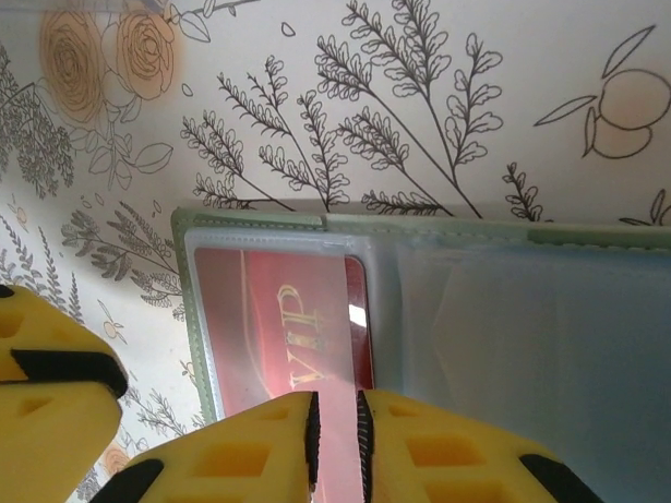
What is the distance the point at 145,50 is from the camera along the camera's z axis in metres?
0.121

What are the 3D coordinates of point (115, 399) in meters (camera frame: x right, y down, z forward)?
(-0.053, 0.035, 0.101)

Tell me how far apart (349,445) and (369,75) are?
0.307ft

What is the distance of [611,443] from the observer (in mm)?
79

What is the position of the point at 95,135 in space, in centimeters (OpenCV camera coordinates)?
(-8.4, -4.0, 14.6)

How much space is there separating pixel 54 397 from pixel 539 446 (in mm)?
96

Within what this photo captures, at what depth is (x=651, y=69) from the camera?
0.206ft

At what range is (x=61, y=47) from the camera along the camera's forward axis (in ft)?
0.469

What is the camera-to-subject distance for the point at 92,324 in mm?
187

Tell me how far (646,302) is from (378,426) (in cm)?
5.0

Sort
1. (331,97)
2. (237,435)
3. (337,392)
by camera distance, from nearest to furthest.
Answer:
(237,435) → (331,97) → (337,392)

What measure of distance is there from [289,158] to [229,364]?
7.2 centimetres

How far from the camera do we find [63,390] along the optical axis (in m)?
0.094

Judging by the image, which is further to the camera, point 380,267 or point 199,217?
point 199,217

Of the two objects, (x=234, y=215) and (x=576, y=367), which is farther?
(x=234, y=215)

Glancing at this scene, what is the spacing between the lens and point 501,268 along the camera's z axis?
0.269 ft

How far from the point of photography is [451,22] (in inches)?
2.99

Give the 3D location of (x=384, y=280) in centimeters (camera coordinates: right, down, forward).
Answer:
(1.1, 0.7, 9.6)

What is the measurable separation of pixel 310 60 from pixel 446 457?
83 millimetres

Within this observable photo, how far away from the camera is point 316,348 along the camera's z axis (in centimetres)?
11.4

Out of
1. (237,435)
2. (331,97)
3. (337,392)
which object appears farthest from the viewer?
(337,392)

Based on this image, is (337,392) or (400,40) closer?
(400,40)

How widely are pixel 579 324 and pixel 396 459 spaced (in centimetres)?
4.2
